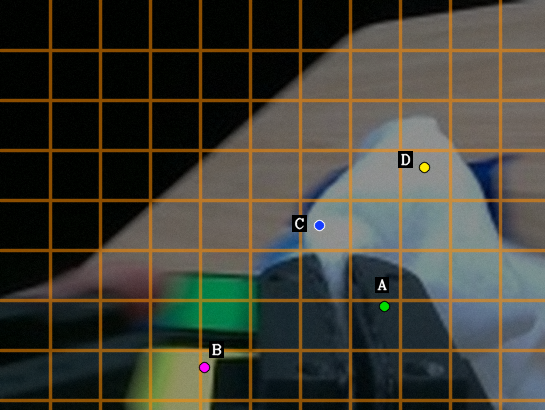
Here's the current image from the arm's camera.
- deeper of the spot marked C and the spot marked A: The spot marked C.
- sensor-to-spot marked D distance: 13.5cm.
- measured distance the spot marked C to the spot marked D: 2.5cm.
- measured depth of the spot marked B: 12.1cm.
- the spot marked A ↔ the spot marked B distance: 4.4cm.
